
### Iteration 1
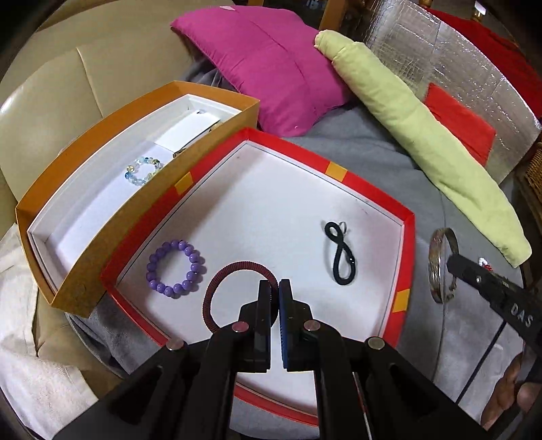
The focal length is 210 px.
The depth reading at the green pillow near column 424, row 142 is 31 centimeters.
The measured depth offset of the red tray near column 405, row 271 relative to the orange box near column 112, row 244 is 4 centimeters.
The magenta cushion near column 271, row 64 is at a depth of 27 centimeters.
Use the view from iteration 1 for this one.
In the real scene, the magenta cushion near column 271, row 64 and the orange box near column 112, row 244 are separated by 35 centimeters, point to point.
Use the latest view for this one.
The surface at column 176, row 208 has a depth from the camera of 21 centimeters.

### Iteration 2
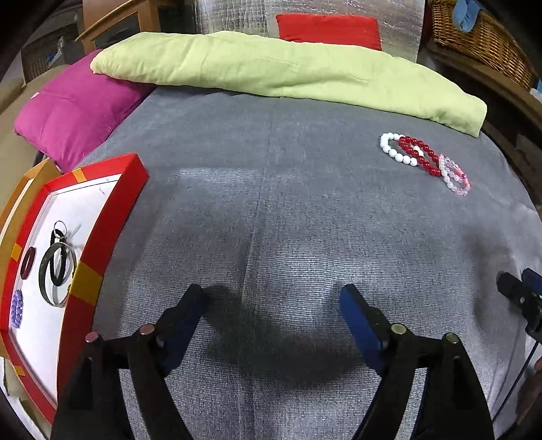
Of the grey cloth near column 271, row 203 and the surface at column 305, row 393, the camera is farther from the grey cloth near column 271, row 203.
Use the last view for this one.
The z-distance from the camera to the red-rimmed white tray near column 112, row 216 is 13 centimeters.
